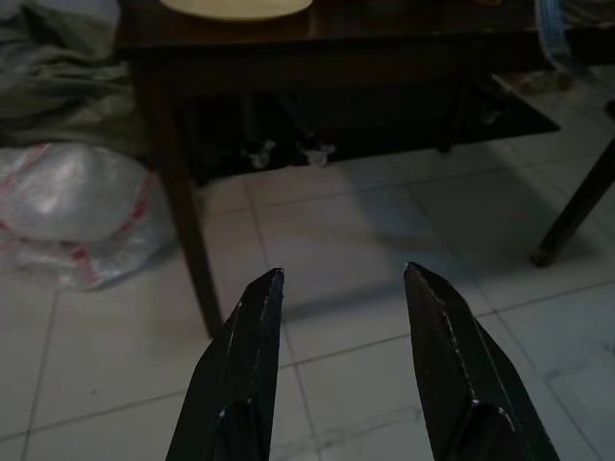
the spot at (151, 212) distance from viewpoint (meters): 1.04
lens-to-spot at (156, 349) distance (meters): 0.90
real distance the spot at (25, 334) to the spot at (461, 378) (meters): 1.11
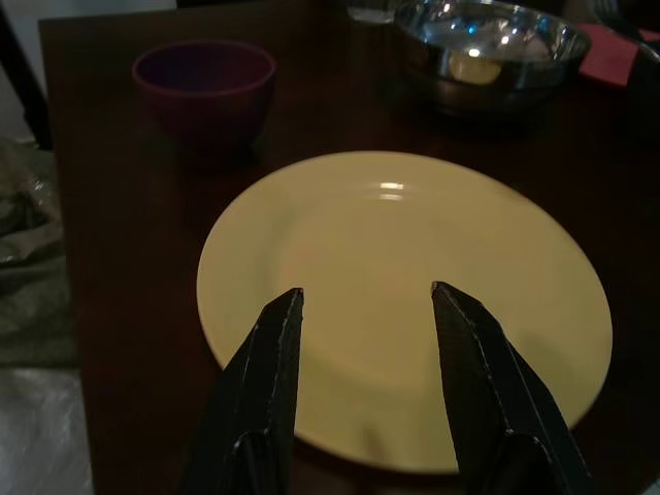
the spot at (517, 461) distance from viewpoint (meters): 0.07
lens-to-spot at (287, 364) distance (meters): 0.08
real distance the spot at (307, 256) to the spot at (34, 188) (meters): 0.71
